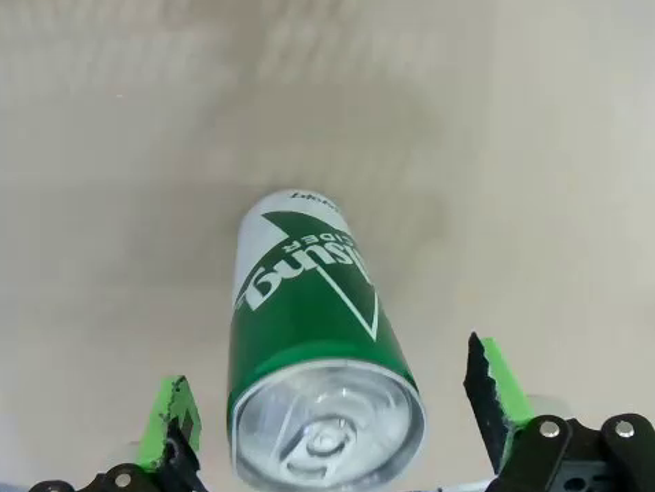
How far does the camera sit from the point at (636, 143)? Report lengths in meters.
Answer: Somewhere near 0.246 m.
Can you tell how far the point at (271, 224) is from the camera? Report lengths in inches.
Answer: Its depth is about 7.6 in.
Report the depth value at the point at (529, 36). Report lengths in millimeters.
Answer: Around 217 mm.
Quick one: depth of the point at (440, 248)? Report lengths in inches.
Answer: That's 10.1 in.
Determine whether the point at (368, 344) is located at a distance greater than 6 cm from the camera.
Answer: Yes.
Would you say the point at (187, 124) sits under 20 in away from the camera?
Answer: Yes.
